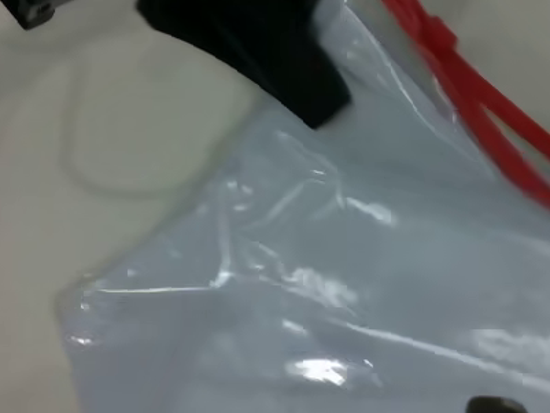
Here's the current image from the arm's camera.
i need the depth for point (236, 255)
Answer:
Maybe 13.7 in.
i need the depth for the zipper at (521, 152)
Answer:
Maybe 12.5 in.
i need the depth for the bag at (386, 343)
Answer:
Maybe 12.0 in.
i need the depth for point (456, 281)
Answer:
Maybe 12.0 in.
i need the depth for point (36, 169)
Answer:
Maybe 16.6 in.
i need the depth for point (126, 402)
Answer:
Maybe 13.2 in.
